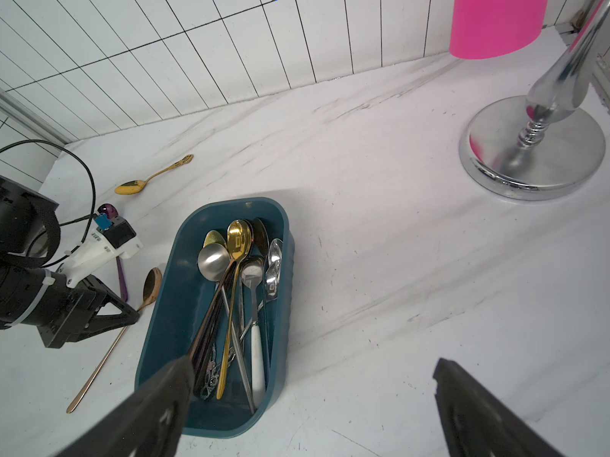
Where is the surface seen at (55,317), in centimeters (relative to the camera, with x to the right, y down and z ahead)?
(-28.1, 9.4, 29.5)

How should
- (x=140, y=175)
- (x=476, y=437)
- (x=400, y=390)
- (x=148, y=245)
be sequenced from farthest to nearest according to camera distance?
(x=140, y=175) > (x=148, y=245) > (x=400, y=390) > (x=476, y=437)

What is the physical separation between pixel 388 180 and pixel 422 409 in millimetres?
264

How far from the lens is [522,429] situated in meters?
0.063

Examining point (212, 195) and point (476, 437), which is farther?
point (212, 195)

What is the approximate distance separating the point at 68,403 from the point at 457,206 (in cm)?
59.3

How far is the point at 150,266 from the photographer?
1.435 feet

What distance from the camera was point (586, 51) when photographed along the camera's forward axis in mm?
212

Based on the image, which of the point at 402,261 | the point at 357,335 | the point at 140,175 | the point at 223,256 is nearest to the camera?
the point at 357,335

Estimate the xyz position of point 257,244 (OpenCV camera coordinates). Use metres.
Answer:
(-0.069, 0.022, 0.378)

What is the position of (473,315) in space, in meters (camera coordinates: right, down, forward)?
(0.182, 0.088, 0.272)

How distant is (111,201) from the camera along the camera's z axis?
0.544 meters

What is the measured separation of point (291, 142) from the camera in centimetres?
46.6

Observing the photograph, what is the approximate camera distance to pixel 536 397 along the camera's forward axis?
0.757ft

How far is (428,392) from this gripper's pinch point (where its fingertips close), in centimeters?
22.7

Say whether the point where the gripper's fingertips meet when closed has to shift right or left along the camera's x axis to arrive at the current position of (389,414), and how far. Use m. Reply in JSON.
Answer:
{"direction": "right", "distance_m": 0.083}

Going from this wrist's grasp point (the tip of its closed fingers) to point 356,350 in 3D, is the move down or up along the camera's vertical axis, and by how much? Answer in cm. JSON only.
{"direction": "down", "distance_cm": 8.0}

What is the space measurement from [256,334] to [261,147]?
1.028ft

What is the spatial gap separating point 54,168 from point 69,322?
0.578 metres

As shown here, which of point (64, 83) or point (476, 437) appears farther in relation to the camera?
point (64, 83)

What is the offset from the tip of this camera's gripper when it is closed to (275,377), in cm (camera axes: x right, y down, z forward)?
(-3.2, 8.3, 15.2)

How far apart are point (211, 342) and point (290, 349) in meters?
0.108

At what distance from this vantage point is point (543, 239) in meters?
0.283

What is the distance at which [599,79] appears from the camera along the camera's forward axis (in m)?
0.365

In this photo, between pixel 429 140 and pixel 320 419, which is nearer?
pixel 320 419

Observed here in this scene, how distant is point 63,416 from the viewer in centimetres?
36.4

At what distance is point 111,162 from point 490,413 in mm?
759
